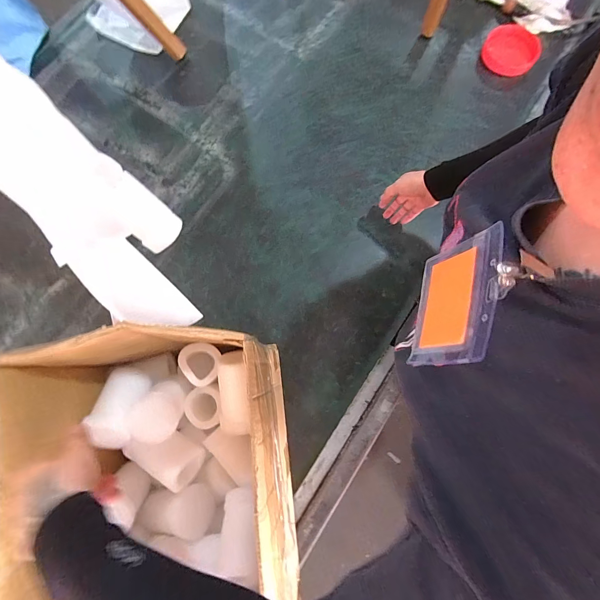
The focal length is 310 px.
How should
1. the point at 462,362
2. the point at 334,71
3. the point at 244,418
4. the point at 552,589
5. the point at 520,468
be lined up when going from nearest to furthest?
the point at 552,589, the point at 520,468, the point at 462,362, the point at 244,418, the point at 334,71

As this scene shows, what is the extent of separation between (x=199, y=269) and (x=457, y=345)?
62.5cm

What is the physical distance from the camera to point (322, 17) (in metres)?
0.86

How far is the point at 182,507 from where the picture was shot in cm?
45.8

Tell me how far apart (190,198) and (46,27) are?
2.081 feet

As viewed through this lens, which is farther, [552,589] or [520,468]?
[520,468]

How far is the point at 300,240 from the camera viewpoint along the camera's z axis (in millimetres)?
742

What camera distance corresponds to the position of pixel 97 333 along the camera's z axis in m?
0.35

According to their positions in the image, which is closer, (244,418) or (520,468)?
(520,468)

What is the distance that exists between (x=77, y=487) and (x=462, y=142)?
0.97 meters

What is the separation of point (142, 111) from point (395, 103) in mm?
664

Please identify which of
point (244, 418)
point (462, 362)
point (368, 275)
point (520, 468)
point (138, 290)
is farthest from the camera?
point (368, 275)

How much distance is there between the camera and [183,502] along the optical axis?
0.46 meters

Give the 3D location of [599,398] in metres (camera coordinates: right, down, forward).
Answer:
(0.124, 0.041, 0.129)

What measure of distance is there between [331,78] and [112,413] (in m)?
0.90

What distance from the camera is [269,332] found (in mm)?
688

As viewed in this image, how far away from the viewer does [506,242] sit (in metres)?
0.21

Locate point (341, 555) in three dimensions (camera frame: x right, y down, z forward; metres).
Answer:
(0.153, 0.949, 1.159)

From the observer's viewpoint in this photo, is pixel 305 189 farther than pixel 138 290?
Yes

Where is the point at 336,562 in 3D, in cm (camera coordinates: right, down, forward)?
(13.2, 95.6, 113.6)

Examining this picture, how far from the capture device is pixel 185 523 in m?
0.45

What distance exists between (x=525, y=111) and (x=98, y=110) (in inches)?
43.44

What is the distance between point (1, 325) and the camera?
2.317ft
